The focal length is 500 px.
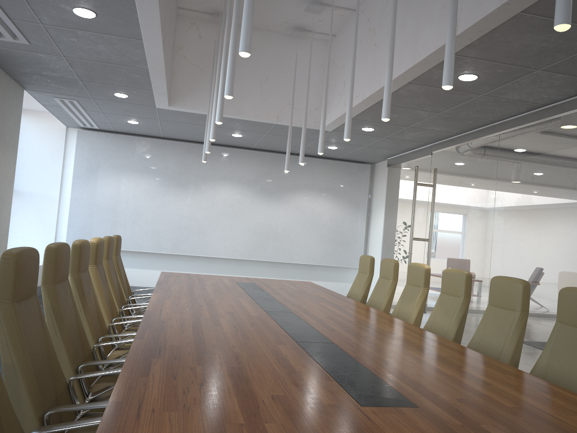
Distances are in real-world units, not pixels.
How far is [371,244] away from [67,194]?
6875 millimetres

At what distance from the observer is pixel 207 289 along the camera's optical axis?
572 cm

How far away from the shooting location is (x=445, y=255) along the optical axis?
8.43 meters

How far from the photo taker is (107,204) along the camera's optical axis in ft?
35.0

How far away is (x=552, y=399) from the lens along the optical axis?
2.46m

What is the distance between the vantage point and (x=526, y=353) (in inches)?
249

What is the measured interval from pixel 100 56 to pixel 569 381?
18.6 ft

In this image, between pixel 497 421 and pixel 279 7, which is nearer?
pixel 497 421

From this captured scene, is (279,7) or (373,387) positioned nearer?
(373,387)

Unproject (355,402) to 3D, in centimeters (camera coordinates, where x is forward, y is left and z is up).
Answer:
(215, -29, -80)

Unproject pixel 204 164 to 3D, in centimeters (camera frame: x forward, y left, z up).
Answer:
(1112, 186, 115)

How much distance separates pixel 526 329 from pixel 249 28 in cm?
535

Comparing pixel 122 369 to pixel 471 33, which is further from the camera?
pixel 471 33

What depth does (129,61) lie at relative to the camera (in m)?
6.00

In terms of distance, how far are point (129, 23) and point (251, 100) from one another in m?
3.61

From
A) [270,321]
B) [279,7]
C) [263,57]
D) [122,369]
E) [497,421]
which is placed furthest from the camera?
[263,57]

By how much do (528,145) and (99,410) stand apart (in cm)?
602

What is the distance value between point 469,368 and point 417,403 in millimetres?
909

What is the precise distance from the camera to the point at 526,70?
203 inches

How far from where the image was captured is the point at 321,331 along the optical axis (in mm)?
3741

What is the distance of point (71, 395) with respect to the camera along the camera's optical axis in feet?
9.32

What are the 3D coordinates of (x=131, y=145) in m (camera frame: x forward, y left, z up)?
(10.79, 3.40, 1.54)

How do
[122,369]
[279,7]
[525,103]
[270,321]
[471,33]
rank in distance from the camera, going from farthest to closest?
[279,7] → [525,103] → [471,33] → [270,321] → [122,369]
